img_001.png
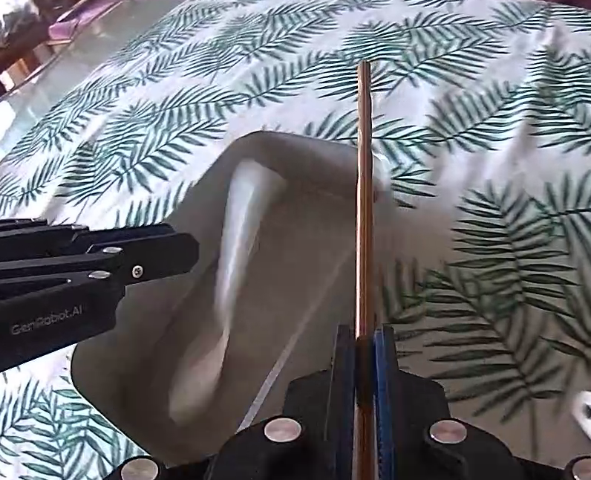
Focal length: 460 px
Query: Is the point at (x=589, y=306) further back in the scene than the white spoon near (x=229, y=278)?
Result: no
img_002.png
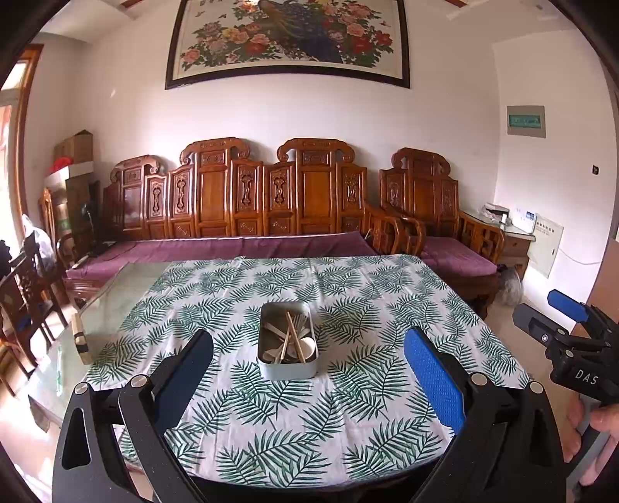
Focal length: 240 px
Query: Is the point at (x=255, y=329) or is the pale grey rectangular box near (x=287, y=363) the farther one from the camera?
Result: point at (x=255, y=329)
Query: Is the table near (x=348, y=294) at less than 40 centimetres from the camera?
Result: no
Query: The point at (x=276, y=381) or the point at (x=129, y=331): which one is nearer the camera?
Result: point at (x=276, y=381)
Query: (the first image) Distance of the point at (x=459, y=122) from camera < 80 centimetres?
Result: yes
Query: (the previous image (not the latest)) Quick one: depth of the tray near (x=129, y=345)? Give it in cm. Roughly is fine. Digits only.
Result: 27
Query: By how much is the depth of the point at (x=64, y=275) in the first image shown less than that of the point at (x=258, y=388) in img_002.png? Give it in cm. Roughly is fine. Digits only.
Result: 29
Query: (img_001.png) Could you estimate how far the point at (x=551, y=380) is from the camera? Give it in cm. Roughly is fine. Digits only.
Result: 21
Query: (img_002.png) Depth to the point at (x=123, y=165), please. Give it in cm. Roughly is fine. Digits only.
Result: 133
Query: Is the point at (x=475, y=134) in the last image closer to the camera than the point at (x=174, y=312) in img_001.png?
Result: no
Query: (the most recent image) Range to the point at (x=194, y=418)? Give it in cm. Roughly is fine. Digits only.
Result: 33
